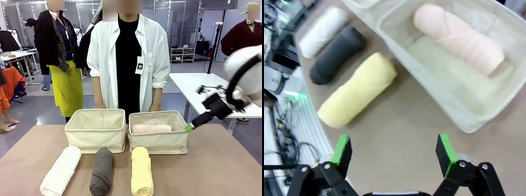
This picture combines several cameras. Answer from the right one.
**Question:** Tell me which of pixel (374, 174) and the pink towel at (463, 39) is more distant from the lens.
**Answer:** Pixel (374, 174) sits farther back.

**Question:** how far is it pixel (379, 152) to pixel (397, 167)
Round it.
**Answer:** Roughly 6 centimetres in a straight line.

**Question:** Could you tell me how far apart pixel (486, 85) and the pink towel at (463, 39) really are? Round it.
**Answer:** 11 centimetres

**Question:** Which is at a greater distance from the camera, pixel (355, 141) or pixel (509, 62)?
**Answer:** That would be pixel (355, 141).

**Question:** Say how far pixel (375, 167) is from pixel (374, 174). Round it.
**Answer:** Around 2 centimetres, point to point.

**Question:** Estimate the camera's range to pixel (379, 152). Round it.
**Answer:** It's roughly 35 centimetres from the lens.

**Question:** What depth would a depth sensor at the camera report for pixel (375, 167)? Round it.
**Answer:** Maybe 35 centimetres.

